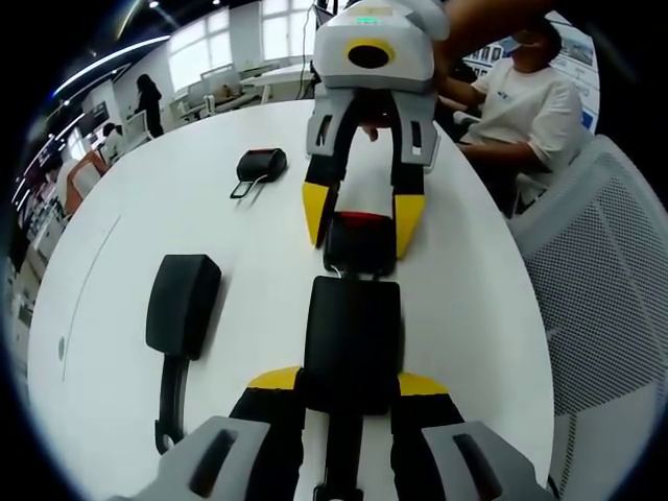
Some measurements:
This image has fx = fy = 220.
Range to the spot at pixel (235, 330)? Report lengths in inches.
Approx. 5.1 inches.
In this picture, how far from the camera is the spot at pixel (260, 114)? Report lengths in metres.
Approx. 0.400 metres.
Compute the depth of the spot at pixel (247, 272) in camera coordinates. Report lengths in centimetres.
Approx. 15.6 centimetres.
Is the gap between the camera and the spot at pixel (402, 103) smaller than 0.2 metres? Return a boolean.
True
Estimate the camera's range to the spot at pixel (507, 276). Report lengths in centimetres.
Approx. 16.3 centimetres.
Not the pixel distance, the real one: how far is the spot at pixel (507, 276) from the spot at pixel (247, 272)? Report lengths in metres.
Approx. 0.221 metres.
